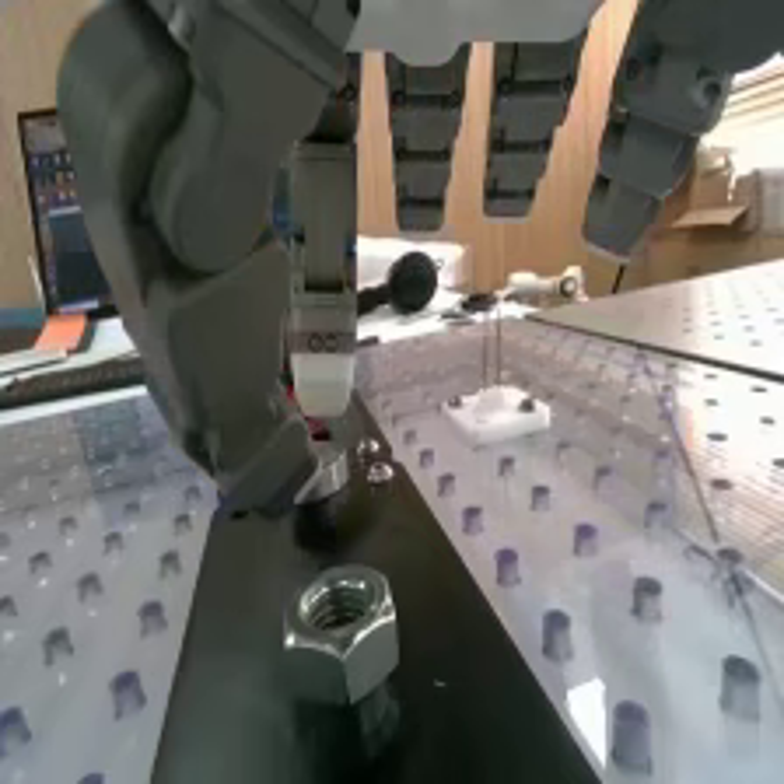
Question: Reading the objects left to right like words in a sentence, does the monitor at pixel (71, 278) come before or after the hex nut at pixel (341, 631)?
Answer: Before

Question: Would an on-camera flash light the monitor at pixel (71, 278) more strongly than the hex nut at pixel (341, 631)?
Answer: No

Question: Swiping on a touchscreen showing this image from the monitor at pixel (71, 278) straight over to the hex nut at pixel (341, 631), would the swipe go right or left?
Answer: Right

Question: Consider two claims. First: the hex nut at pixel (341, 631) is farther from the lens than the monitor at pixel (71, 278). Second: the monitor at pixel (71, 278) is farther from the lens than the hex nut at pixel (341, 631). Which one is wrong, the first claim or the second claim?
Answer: The first claim

